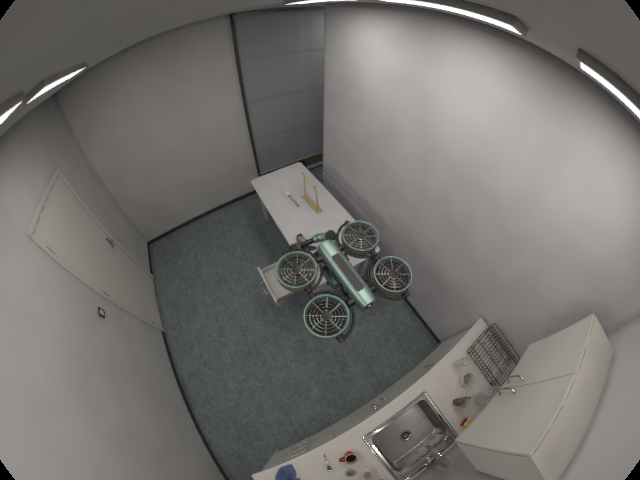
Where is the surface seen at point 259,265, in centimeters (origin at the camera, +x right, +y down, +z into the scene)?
(-76.9, 32.4, 289.5)

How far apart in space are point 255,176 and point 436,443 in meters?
3.818

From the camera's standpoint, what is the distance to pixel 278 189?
261.7cm

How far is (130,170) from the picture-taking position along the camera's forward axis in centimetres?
214.7

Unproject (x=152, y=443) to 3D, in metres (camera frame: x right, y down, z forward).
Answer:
(-1.266, 1.538, 0.949)

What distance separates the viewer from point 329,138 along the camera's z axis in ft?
8.289

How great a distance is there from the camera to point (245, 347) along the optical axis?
2.290 meters

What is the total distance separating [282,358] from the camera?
223.8 centimetres

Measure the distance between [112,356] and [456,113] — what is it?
2.990m

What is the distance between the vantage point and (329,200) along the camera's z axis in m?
2.511

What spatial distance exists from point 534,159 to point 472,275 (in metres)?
1.015

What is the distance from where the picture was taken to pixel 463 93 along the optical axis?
0.979 metres

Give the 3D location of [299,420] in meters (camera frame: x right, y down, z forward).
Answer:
(-0.205, 1.804, 1.849)

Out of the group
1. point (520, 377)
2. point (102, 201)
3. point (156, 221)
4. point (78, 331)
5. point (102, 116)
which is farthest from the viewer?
point (156, 221)

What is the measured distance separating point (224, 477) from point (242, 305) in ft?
6.727

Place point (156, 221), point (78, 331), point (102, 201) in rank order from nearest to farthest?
1. point (78, 331)
2. point (102, 201)
3. point (156, 221)

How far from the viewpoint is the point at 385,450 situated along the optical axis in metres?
1.151

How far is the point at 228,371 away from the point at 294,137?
10.474 ft

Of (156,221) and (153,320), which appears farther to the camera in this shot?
(156,221)

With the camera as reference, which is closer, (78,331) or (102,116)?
(78,331)

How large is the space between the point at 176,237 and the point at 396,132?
10.812 feet

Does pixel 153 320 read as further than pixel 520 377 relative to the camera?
Yes

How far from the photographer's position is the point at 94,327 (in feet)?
3.673
